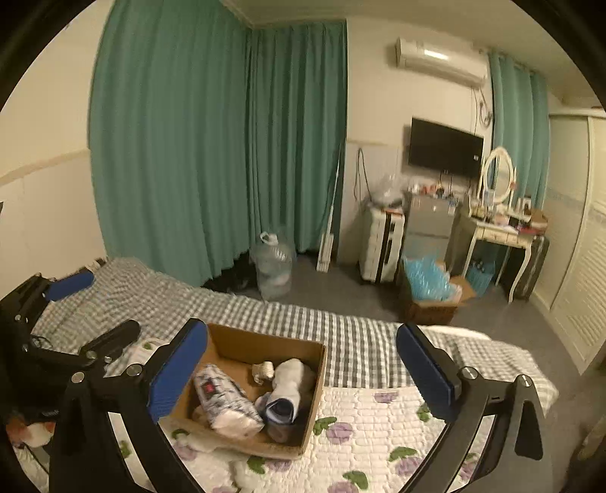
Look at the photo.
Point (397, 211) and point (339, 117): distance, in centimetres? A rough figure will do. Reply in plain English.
Taking depth into account, point (397, 211) and point (339, 117) are 95 cm apart.
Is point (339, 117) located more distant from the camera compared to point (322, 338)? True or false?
true
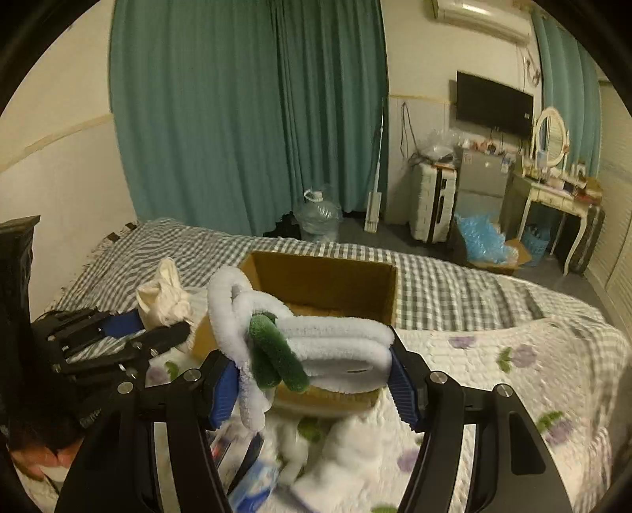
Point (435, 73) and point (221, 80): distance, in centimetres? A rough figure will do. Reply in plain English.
Taking depth into account, point (435, 73) and point (221, 80) are 153 cm apart.
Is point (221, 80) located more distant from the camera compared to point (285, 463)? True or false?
true
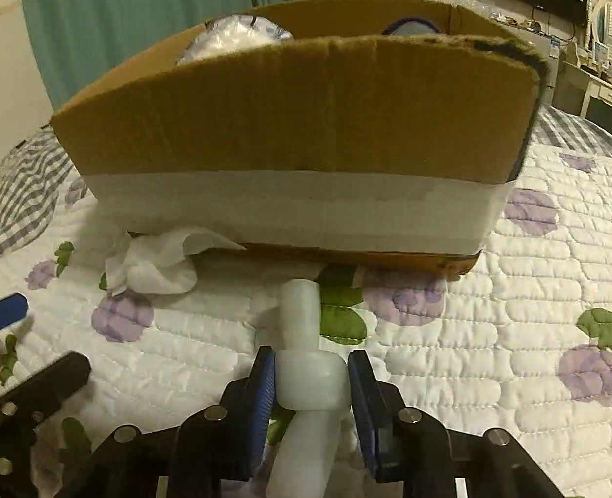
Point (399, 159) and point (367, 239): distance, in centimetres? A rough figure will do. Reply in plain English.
Taking depth into account, point (399, 159) and point (367, 239) are 4 cm apart.
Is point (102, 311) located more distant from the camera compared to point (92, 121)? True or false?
true
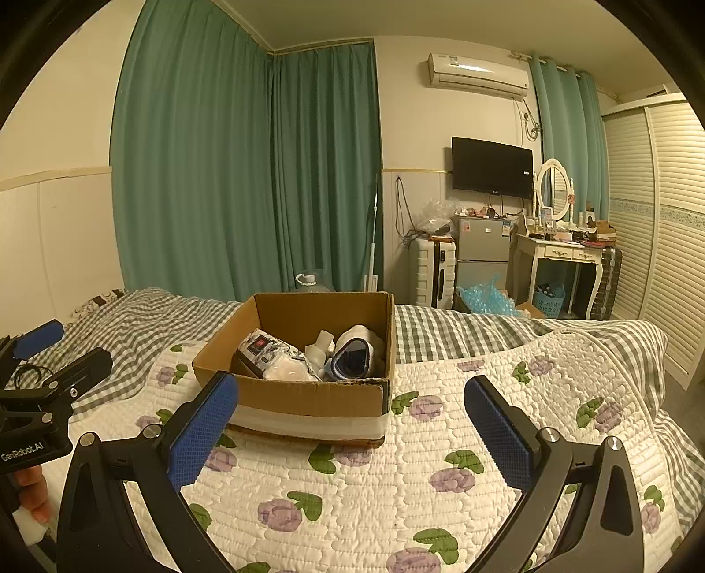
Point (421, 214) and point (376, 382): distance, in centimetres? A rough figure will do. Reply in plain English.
Taking depth into account, point (421, 214) and point (376, 382) are 194 cm apart.
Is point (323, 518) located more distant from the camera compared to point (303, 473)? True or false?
false
